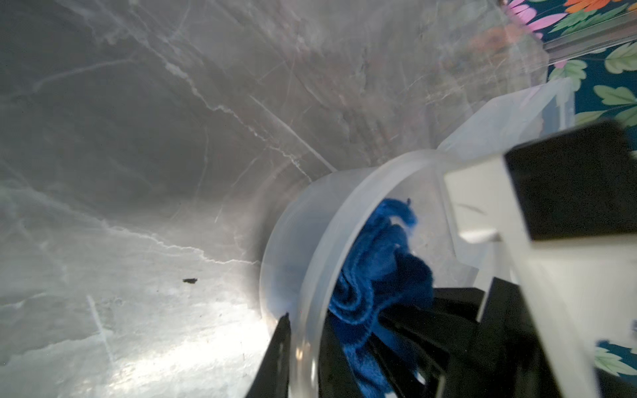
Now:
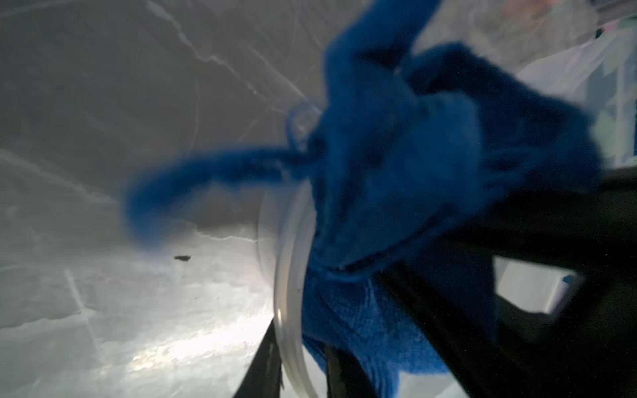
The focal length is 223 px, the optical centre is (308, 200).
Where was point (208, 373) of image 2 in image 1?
[210, 384]
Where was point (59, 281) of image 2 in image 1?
[82, 305]
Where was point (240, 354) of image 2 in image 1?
[239, 365]
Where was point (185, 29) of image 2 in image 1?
[197, 84]
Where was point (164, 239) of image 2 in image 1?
[174, 265]
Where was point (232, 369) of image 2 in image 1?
[231, 380]
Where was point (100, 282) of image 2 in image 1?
[118, 305]
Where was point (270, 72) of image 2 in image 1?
[268, 117]
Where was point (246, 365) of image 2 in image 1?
[245, 375]
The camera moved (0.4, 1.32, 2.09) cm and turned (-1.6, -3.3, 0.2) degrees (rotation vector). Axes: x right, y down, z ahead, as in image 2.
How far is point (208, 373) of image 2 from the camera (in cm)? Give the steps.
In image 1: (210, 384)
Lens distortion: small, but non-square pixels can throw off triangulation
Depth ≈ 13.4 cm
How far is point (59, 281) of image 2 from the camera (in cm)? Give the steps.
In image 1: (82, 305)
Lens distortion: small
With the camera's turn undone = (82, 305) rotated by (1.6, 3.3, -0.2) degrees = (109, 293)
Parallax in x = 109 - 59 = 50 px
Pixels from centre = 109 - 308 = -199 px
Depth = (focal length · move right - pixels from centre · move ahead) / parallax = (223 · 0.4 - (-199) · 2.09) / 50 = (89.2 - (-415.91)) / 50 = 505.11 / 50 = 10.1 cm
